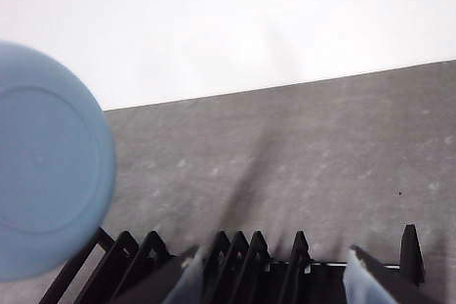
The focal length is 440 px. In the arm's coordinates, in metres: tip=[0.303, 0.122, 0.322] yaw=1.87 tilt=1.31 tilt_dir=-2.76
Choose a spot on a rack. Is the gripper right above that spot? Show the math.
Rack: pixel (248, 301)
Where the gripper would land: below the image
Offset right in the image: about -0.103 m
Offset up in the image: about 0.194 m
Image right, in the arm's axes = (cos(yaw), sin(yaw)) = (cos(1.87), sin(1.87)) = (-0.295, 0.956)
Image up, in the arm's axes = (-sin(yaw), cos(yaw)) = (-0.956, -0.295)
Move = offset right * image right + offset up * image up = -0.103 * (-0.295, 0.956) + 0.194 * (-0.956, -0.295) = (-0.155, -0.156) m
Target = tip + move = (0.303, 0.122) + (-0.155, -0.156) = (0.148, -0.034) m
Distance to move = sqrt((-0.155)^2 + (-0.156)^2) = 0.220 m
Lined up (within 0.02 m)? 0.220 >= 0.02, so no
